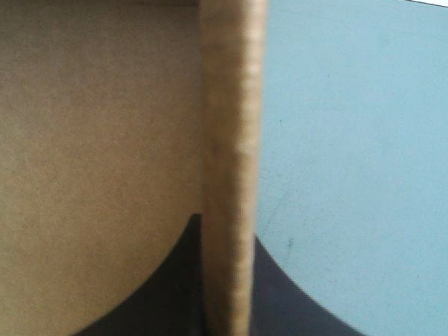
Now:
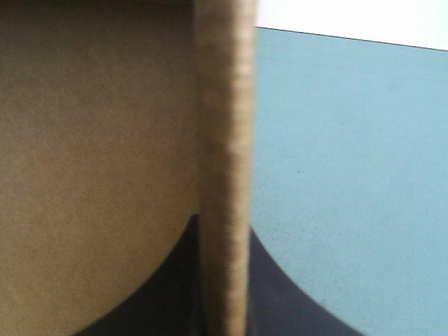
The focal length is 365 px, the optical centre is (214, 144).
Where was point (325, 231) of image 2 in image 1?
[300, 178]
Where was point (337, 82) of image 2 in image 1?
[328, 34]
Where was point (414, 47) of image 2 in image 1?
[411, 1]
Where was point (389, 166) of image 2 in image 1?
[370, 119]
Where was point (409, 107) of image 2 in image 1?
[397, 62]
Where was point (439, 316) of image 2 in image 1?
[402, 262]
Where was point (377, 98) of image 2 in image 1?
[366, 51]
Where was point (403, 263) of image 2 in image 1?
[372, 211]
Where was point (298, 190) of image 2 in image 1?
[278, 139]
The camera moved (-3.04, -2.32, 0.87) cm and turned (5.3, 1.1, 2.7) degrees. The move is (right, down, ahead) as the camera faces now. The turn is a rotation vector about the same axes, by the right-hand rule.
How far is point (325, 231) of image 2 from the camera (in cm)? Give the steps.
Same point in image 1: (300, 178)
Lens distortion: small
Without the rotation = (300, 178) rotated by (-5.3, -1.1, -2.7) degrees = (296, 208)
Parallax in x = 296 - 325 = -29 px
Pixels from centre = 296 - 214 = 82 px
Depth = (focal length * move right - pixels from centre * move ahead) / parallax = (365 * (-3.04) - 82 * 0.87) / (-29) = (-1109.6 - 71.34) / (-29) = -1180.94 / (-29) = 40.7 cm
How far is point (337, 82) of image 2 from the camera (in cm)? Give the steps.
Same point in image 1: (328, 34)
Lens distortion: small
Without the rotation = (328, 34) rotated by (-5.3, -1.1, -2.7) degrees = (313, 66)
Parallax in x = 313 - 337 = -24 px
Pixels from centre = 313 - 214 = 99 px
Depth = (focal length * move right - pixels from centre * move ahead) / parallax = (365 * (-3.04) - 99 * 0.87) / (-24) = (-1109.6 - 86.13) / (-24) = -1195.73 / (-24) = 49.8 cm
